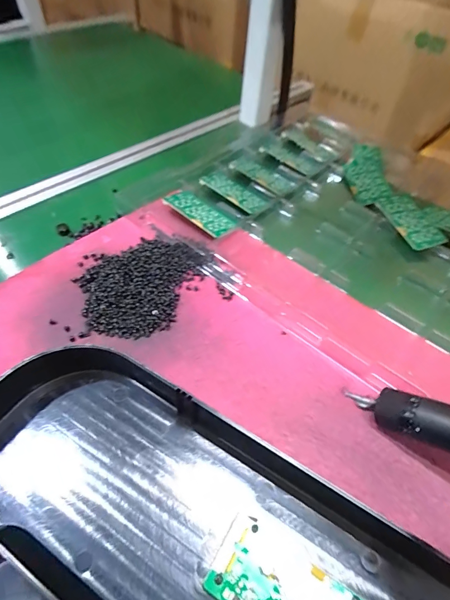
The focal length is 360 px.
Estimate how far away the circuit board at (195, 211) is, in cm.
45.2
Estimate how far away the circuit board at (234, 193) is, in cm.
48.8
